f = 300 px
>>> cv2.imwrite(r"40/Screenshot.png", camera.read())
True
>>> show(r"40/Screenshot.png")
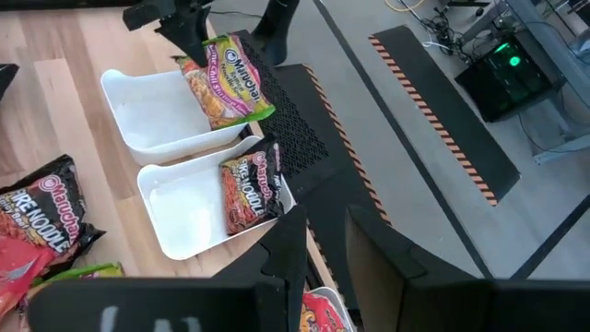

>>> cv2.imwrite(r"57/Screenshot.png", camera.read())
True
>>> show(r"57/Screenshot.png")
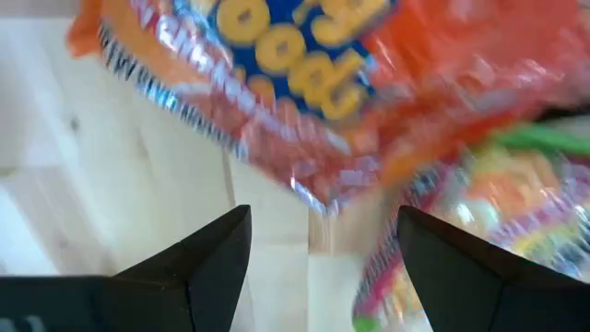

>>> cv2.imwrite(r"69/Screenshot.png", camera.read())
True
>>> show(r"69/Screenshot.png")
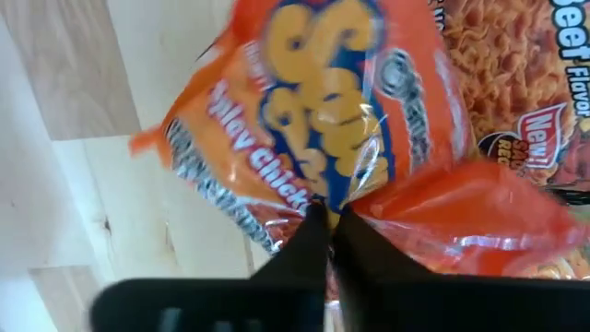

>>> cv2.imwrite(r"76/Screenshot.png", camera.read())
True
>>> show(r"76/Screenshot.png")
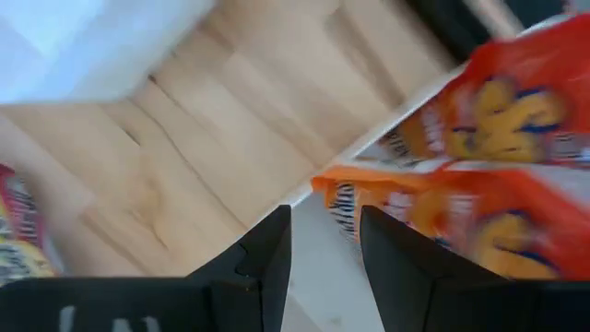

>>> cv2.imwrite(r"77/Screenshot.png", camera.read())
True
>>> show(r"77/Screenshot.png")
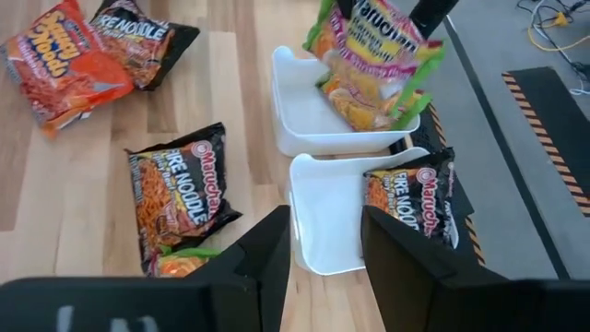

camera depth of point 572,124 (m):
1.93
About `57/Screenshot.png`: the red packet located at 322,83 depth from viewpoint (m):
0.09
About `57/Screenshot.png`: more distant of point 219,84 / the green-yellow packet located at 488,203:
green-yellow packet located at 488,203
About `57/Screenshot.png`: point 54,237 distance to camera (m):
0.20
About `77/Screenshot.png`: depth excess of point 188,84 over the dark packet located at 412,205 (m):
0.08
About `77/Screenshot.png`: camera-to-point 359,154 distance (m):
0.47
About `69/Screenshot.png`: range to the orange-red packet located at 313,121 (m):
0.09
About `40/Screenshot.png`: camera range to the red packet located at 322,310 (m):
0.40
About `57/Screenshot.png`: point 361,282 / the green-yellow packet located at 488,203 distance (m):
0.08
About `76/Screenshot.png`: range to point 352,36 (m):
0.19
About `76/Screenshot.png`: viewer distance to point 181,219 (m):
0.20
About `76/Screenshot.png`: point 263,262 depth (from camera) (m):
0.06
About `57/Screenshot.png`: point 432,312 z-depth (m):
0.08
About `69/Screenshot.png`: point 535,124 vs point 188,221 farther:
point 188,221
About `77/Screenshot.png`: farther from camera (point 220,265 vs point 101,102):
point 101,102
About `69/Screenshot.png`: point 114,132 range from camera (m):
0.14
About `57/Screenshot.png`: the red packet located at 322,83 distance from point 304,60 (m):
0.01
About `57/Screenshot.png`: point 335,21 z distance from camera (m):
0.09
